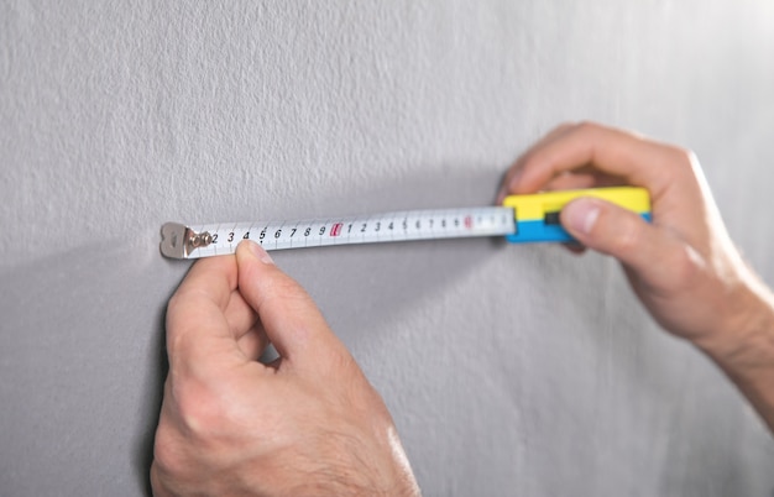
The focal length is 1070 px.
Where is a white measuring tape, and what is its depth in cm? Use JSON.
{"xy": [398, 224], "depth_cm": 73.4}
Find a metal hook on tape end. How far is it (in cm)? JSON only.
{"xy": [182, 240], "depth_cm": 64.8}
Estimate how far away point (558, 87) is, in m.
0.92
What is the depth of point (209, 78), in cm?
65.9
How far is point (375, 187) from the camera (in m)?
0.78
